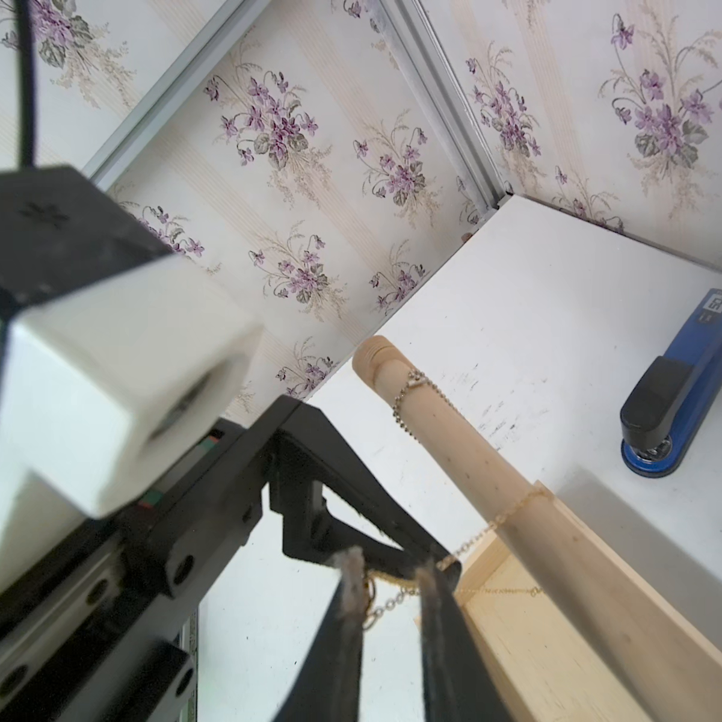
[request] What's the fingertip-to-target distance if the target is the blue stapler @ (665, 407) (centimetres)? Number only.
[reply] 28.0
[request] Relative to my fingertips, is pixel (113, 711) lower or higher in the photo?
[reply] lower
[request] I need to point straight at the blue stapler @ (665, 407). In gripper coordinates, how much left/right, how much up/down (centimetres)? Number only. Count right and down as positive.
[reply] [20.0, 7.1]
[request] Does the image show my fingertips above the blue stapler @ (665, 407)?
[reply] no
